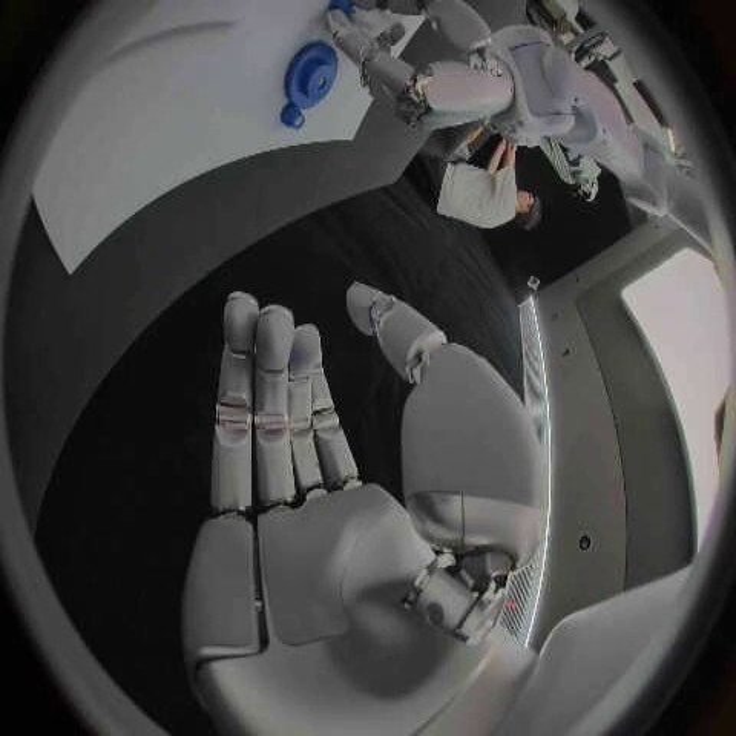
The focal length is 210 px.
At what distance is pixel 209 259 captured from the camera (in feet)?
0.743

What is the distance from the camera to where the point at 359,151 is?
329mm

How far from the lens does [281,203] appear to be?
280 mm

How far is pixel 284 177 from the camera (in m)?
0.235

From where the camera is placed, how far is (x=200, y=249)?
19.6 centimetres

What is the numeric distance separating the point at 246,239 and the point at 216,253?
5.7 cm

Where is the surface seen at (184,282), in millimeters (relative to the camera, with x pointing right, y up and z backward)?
(-241, 91, -208)

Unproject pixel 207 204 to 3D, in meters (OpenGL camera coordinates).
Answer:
(-0.169, 0.142, -0.160)

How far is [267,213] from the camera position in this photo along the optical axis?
27.1 cm

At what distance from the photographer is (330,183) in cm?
35.5

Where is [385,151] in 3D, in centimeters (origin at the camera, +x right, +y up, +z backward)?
(5.8, 43.7, -41.0)

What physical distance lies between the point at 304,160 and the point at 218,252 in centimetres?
16.5

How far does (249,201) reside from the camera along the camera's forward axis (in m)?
0.215

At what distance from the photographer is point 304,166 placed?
0.251m
